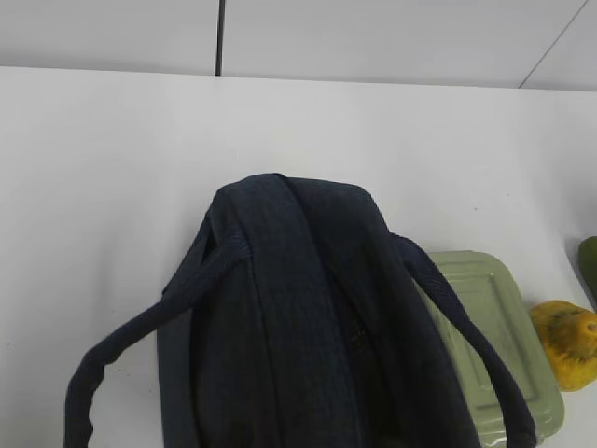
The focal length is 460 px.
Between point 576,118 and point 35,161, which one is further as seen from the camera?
point 576,118

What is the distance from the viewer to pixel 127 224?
1.364ft

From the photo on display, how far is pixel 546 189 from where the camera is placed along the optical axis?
510 millimetres

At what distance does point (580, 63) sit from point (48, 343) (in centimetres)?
65.4

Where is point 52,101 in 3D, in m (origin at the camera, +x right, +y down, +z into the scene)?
(-0.248, -0.109, 0.467)

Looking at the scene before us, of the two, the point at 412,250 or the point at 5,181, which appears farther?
the point at 5,181

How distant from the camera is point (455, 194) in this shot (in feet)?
1.589

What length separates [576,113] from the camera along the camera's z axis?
59.2 cm

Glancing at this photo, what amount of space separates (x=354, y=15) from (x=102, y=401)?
419 millimetres

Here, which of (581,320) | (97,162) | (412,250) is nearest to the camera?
(412,250)

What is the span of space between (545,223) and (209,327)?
1.346 feet

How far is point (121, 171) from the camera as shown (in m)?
0.443

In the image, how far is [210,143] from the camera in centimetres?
47.8

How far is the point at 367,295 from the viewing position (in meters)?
0.208

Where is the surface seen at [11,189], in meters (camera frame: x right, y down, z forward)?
(-0.254, -0.017, 0.411)

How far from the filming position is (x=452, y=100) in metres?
0.564

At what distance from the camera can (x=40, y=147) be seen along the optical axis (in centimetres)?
43.9

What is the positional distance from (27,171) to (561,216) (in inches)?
21.05

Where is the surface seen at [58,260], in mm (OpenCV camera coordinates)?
(-201, 43, 387)

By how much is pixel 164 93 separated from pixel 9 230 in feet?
0.669

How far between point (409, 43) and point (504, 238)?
236mm

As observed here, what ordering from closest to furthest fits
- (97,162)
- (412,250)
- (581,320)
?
1. (412,250)
2. (581,320)
3. (97,162)
